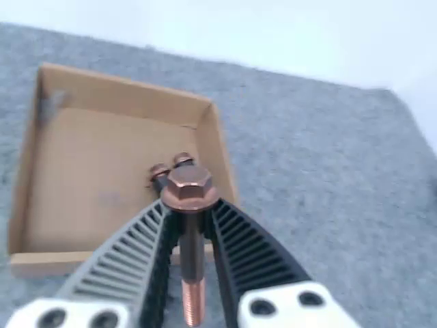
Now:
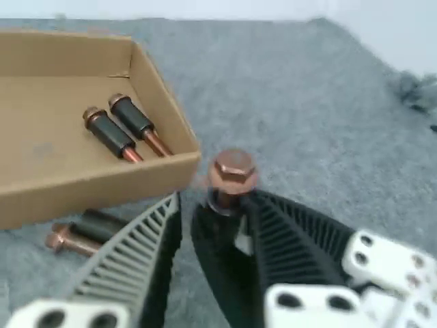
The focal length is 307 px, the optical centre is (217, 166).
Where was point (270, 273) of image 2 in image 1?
on the gripper
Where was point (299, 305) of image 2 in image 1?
on the gripper
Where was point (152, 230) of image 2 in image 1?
on the gripper
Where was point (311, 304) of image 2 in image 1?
on the gripper
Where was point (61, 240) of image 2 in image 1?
hidden
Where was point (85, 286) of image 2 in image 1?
on the gripper
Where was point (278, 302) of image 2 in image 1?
on the gripper
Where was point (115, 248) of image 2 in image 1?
on the gripper
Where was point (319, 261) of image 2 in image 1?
on the gripper
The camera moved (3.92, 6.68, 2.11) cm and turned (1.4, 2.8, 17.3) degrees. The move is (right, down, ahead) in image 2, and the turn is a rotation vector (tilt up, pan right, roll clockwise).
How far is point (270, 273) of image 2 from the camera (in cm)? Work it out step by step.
Same point in image 1: it moves with the camera, so can't triangulate
Depth: about 8.4 cm
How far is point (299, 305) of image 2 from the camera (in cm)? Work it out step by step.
Same point in image 1: it moves with the camera, so can't triangulate
Depth: about 7.2 cm
